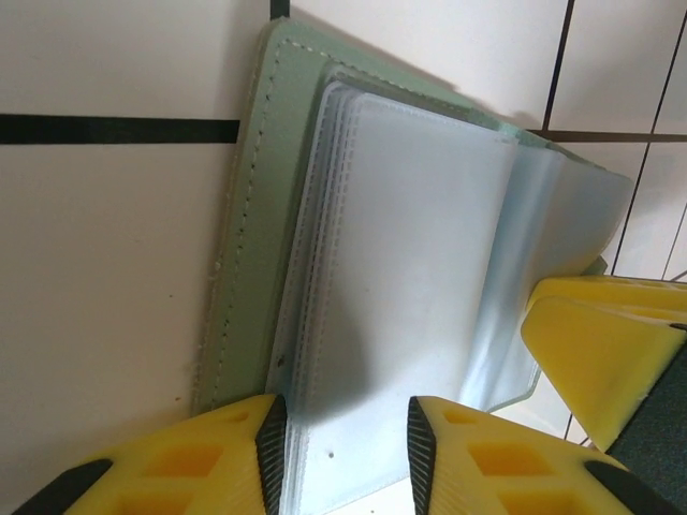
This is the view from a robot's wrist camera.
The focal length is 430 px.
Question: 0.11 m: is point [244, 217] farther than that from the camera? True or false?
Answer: False.

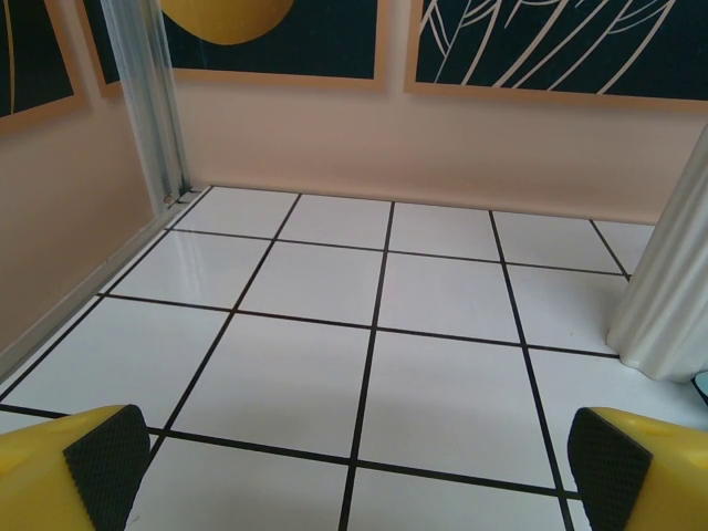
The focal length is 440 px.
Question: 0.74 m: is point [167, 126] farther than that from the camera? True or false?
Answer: False.

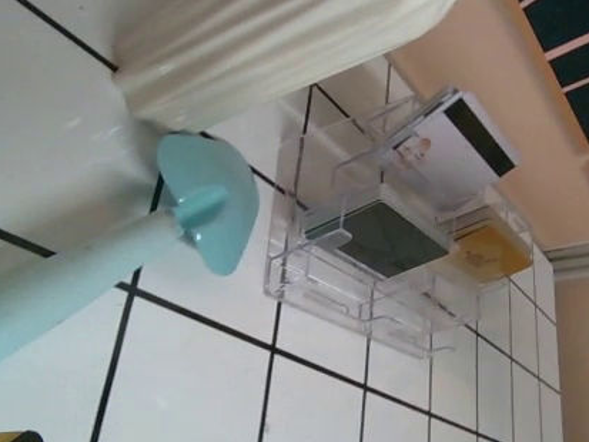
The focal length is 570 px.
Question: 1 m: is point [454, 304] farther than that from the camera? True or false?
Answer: False.

